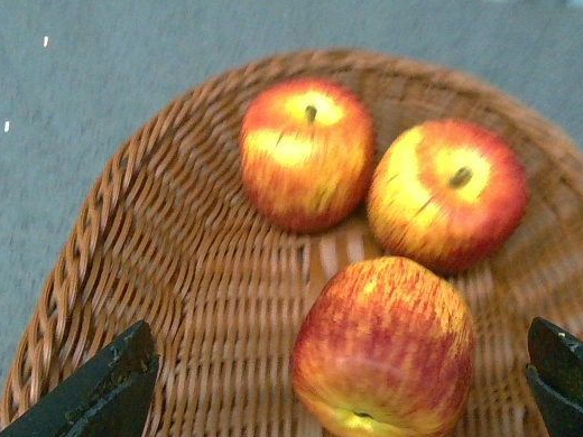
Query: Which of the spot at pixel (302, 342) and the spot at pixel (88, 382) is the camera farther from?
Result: The spot at pixel (302, 342).
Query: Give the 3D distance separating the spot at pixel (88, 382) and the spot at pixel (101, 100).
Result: Around 12.1in.
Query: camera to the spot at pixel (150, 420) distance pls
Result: Around 7.5in.
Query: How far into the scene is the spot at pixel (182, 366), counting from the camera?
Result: Around 8.1in.
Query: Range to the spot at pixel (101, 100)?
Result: Around 13.3in.
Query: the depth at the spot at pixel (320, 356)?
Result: Around 5.6in.
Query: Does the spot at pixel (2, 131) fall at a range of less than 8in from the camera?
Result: No.
